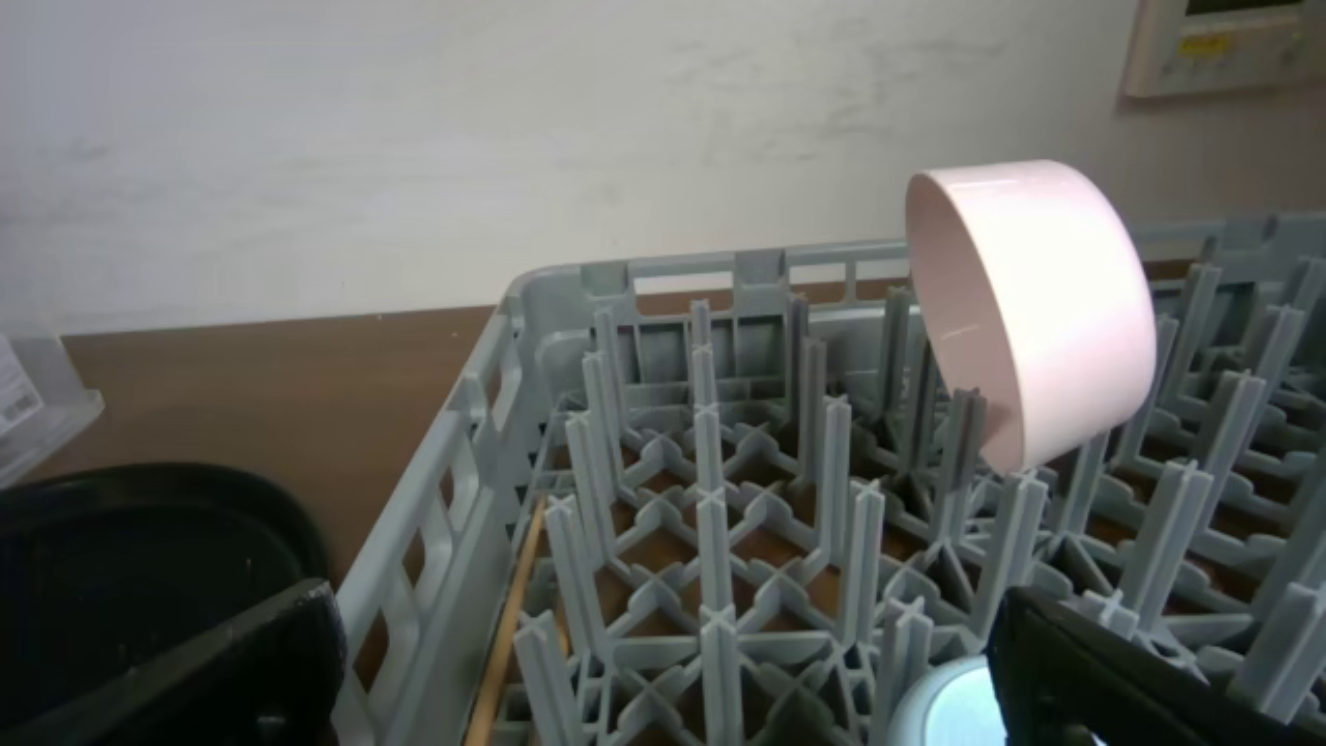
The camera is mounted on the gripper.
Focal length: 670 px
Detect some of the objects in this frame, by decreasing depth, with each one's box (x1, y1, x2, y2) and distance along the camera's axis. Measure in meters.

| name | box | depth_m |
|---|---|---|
| black round tray | [0, 464, 327, 734] | 0.365 |
| gray plastic dish rack | [334, 216, 1326, 746] | 0.342 |
| wooden chopstick | [464, 495, 545, 746] | 0.265 |
| pink cup | [905, 162, 1156, 472] | 0.206 |

